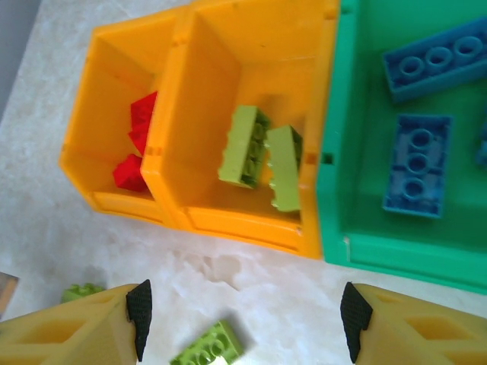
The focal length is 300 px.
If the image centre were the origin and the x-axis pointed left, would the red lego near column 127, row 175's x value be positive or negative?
Positive.
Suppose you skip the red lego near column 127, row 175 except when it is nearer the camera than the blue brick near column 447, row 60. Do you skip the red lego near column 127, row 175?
Yes.
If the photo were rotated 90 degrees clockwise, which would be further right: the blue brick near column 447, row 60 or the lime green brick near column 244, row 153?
The blue brick.
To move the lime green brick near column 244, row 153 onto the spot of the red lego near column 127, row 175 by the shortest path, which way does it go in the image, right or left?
Left.
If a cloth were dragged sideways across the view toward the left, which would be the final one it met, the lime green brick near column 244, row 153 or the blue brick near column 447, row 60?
The lime green brick.
